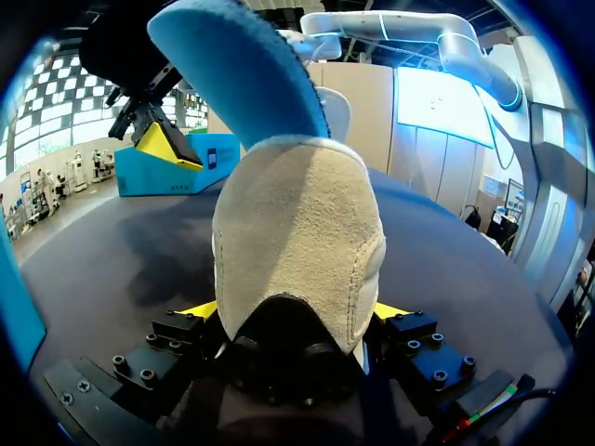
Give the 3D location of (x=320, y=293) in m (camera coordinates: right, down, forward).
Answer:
(0.008, 0.022, 0.064)

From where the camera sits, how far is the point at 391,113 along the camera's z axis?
170.9 centimetres

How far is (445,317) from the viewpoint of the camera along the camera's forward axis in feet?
0.405

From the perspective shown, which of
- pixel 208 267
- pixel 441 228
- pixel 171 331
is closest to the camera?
pixel 171 331

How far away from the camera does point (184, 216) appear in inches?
11.57

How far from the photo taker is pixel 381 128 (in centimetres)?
181.6

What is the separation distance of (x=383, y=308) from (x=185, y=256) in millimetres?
201

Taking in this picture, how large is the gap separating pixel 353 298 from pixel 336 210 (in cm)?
3.2

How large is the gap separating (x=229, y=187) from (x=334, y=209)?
3.8 centimetres

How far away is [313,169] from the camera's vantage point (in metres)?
0.061

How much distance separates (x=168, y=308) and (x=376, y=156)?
226.0 cm

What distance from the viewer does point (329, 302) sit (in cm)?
6.4

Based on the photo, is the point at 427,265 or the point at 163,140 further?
the point at 427,265

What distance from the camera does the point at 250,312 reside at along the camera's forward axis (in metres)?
0.066

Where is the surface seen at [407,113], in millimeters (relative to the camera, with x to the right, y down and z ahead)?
(1101, -1123, 1470)

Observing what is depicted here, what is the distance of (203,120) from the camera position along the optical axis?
448.7 cm

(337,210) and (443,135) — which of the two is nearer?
(337,210)

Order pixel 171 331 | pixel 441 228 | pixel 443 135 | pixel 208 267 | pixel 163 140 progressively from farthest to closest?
pixel 443 135
pixel 441 228
pixel 208 267
pixel 163 140
pixel 171 331

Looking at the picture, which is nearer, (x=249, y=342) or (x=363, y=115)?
(x=249, y=342)

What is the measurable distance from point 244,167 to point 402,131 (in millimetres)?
2310

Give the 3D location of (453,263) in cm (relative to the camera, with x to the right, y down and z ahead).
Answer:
(21.1, 4.8, 19.9)

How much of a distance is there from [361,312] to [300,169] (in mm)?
57

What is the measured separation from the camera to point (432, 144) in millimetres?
1789
